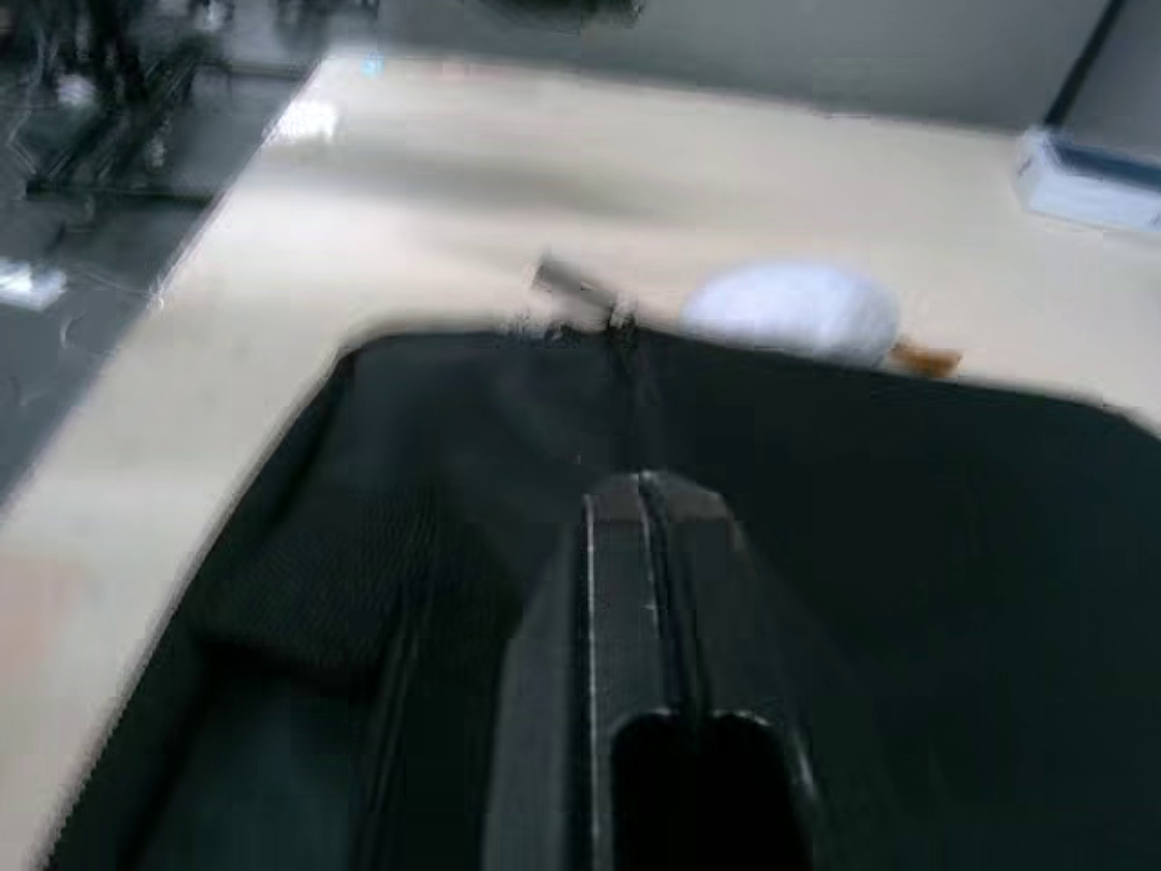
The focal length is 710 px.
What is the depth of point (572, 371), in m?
0.220
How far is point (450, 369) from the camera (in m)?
0.215
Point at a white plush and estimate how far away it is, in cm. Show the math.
Pixel: (817, 309)
Opposite edges: (698, 291), (898, 322)
Size in pixels = sqrt((898 - 698)^2 + (322 - 291)^2) = 202 px
Actual size: about 7.7 cm
Depth = focal length * actual size / size in pixels = 710 * 7.7 / 202 = 27.1 cm
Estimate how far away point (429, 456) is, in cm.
18.9
